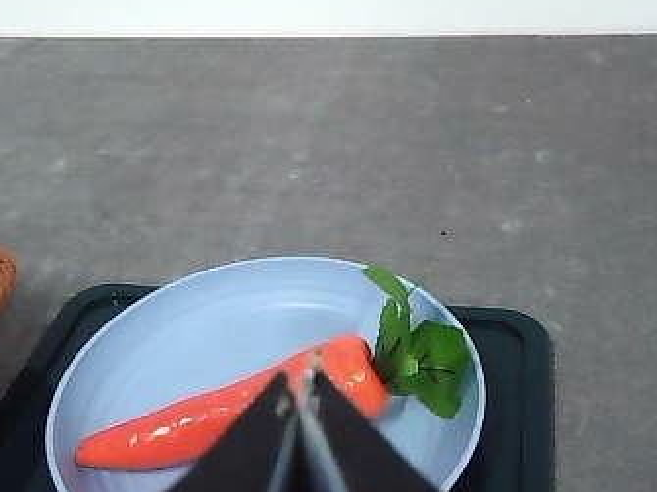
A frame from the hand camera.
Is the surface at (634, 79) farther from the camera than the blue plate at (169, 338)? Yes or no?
yes
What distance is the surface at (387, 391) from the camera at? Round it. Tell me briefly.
The depth of the surface at (387, 391) is 40 centimeters.
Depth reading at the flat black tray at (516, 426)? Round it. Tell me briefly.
The range from the camera to the flat black tray at (516, 426) is 40 centimeters.
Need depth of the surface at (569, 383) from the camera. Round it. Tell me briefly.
Relative to the camera, the surface at (569, 383) sits at a depth of 43 centimeters.
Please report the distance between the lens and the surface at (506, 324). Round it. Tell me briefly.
The distance from the camera to the surface at (506, 324) is 45 centimeters.
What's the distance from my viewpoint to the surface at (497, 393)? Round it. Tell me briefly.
The camera sees the surface at (497, 393) at a depth of 42 centimeters.
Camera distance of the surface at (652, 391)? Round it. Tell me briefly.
From where the picture was taken, the surface at (652, 391) is about 42 centimeters away.
